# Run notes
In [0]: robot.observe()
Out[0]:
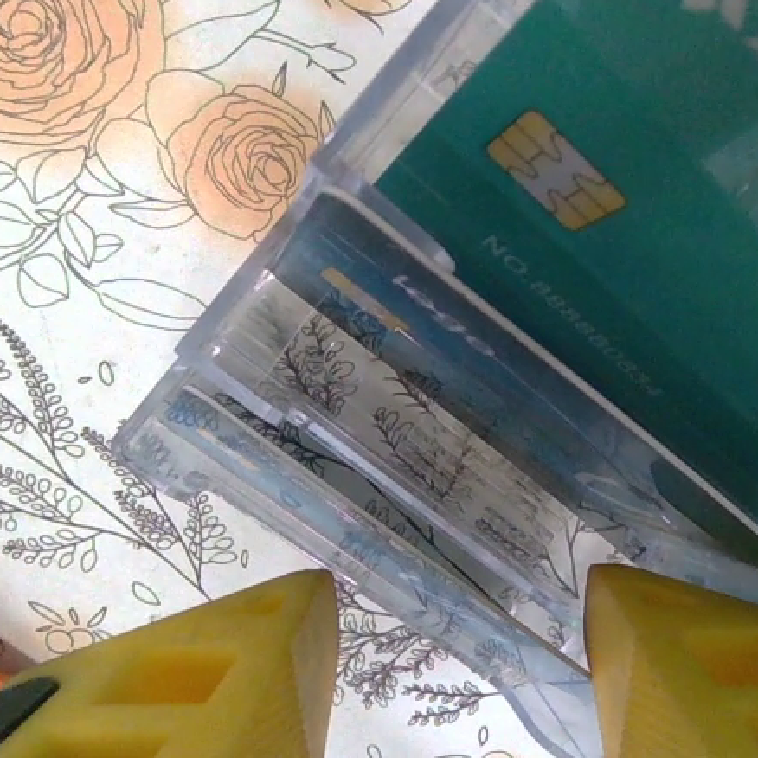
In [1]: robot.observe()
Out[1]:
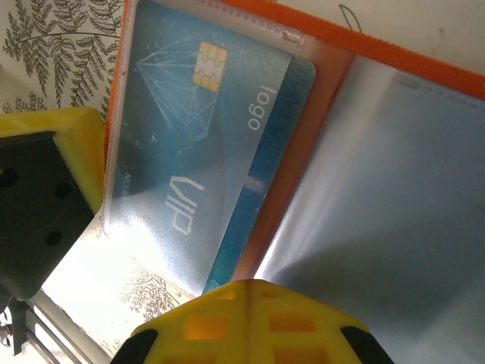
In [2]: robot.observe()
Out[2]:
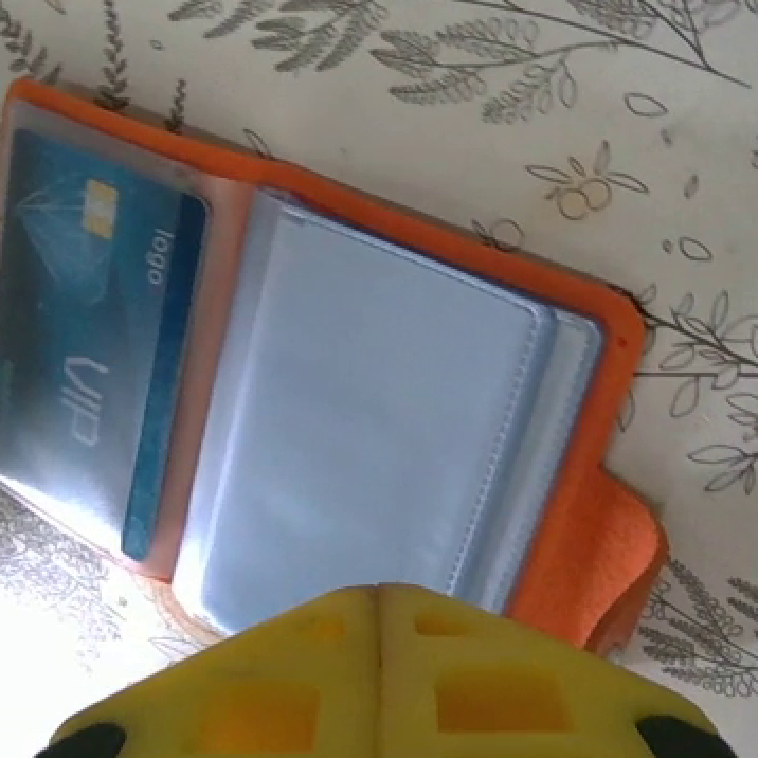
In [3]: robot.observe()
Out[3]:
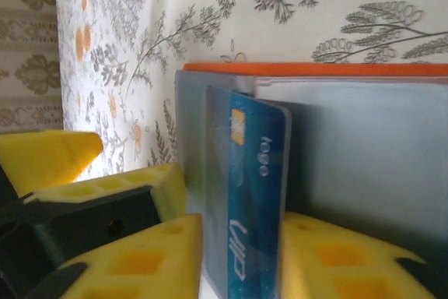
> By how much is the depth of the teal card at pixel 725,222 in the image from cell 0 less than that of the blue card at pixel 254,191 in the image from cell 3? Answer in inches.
1.5 inches
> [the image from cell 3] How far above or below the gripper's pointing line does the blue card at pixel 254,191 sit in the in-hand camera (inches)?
0.6 inches up
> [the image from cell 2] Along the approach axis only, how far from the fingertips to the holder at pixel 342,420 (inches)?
2.4 inches
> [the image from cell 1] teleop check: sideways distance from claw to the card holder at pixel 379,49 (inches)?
1.1 inches right
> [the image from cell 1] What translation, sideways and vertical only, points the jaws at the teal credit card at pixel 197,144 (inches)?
0.6 inches left, 1.8 inches up
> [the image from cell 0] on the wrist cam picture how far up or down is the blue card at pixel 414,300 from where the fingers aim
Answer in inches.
1.8 inches up
